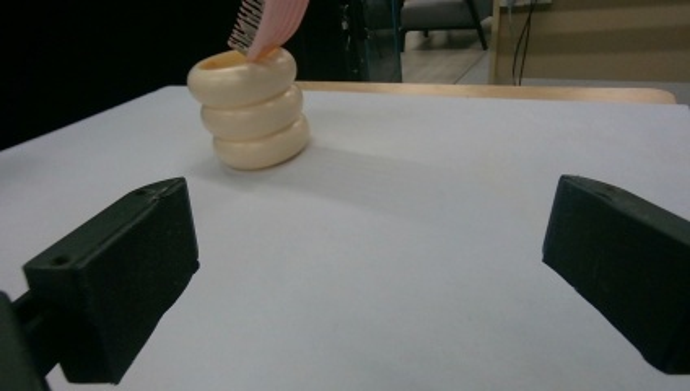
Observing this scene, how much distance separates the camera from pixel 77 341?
0.06 metres

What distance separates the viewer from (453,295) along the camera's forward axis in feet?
0.63

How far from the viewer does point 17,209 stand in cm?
36.9

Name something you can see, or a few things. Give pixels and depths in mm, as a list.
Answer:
- comb (266, 20): 272 mm
- cup (249, 108): 319 mm

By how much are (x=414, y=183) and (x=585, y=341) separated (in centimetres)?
16.0

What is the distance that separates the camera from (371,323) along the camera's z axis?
0.19 meters

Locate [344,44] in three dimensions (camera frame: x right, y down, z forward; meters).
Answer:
(-0.002, -0.699, 1.645)

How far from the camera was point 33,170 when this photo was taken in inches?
17.92

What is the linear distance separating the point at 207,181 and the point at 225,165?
0.03 m

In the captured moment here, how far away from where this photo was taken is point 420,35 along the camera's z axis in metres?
3.98

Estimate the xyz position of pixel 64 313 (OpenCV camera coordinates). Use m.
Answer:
(-0.046, 0.020, 0.058)

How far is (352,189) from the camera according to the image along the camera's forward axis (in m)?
0.30

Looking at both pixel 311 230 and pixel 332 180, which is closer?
pixel 311 230

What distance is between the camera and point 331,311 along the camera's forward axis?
0.20 m

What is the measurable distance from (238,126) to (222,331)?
0.19 metres

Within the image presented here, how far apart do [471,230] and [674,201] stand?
12.8 centimetres

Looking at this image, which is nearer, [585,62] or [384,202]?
[384,202]

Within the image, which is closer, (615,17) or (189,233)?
(189,233)
